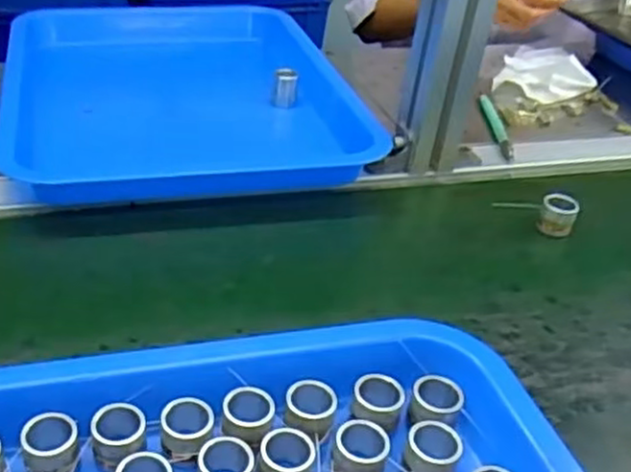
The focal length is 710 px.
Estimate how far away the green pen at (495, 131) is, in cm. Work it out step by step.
Edge pixels: (482, 94), (511, 161)
Real size parallel to the image plane ≈ 6.9 cm
Apparent size = √((511 − 482)² + (161 − 94)²) = 73 px
Depth = focal length × real size ÷ apparent size = 710 × 6.9 ÷ 73 = 67.1 cm
